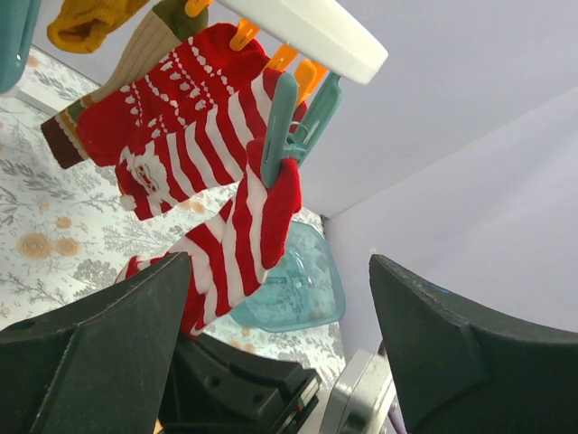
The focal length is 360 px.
TCP lateral offset to the red-and-white striped sock at 163,171: Left: 4.6 inches.
axial distance tip to the red-and-white striped sock at 163,171: 7.2 inches.
